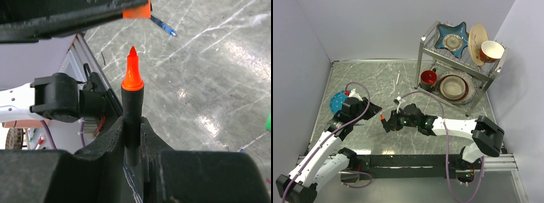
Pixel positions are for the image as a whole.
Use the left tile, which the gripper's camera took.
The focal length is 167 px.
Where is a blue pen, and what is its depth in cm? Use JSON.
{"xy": [163, 25], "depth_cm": 31.5}
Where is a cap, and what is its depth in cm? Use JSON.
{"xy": [136, 10], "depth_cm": 9.5}
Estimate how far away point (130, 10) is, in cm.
9.5
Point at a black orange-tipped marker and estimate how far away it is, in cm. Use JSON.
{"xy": [132, 90], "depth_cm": 11.5}
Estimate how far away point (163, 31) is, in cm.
31.9
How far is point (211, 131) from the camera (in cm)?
24.0
